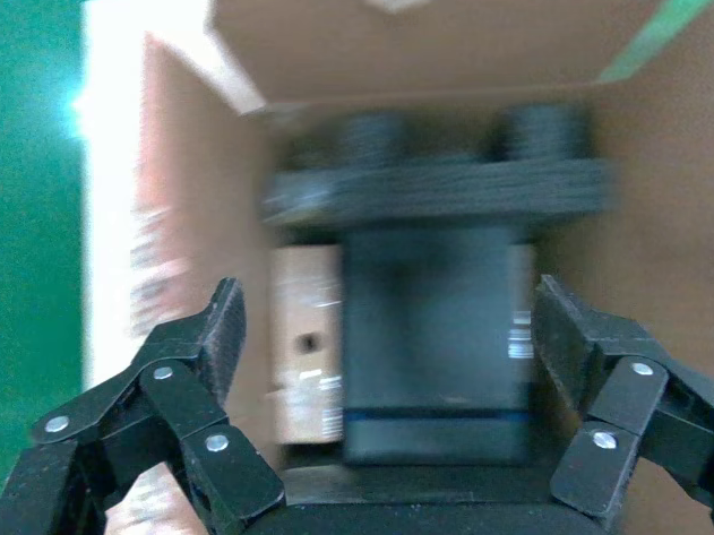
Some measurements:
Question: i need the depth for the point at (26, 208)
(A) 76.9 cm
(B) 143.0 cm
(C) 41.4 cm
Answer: (C)

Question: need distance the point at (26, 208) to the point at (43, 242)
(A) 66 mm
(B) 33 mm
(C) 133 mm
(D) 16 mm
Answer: (B)

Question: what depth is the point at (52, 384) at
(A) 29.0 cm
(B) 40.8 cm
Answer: (B)

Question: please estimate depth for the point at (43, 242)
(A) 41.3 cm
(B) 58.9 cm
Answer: (A)

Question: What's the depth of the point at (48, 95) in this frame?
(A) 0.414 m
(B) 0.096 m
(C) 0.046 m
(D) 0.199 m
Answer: (A)

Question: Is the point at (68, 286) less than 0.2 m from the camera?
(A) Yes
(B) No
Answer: (B)

